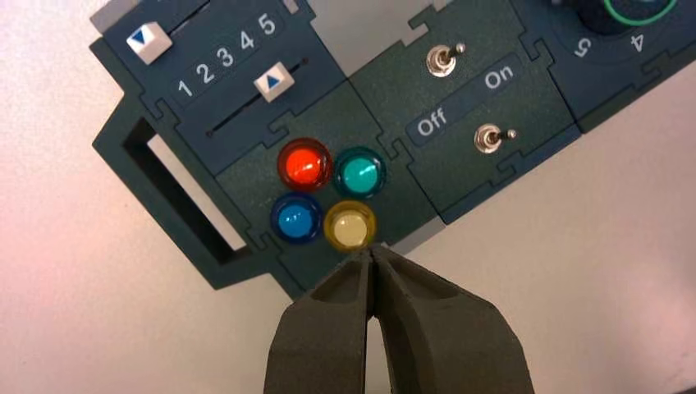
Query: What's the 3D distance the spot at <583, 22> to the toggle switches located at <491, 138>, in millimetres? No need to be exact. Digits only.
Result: 81
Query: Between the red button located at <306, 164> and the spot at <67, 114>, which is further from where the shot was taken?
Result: spot at <67, 114>
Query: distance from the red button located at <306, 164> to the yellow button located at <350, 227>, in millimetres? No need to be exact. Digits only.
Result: 45
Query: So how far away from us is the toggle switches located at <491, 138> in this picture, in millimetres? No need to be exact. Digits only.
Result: 206
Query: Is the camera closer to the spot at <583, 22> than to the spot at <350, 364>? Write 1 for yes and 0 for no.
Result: 0
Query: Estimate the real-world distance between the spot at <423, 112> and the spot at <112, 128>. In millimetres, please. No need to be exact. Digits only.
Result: 181
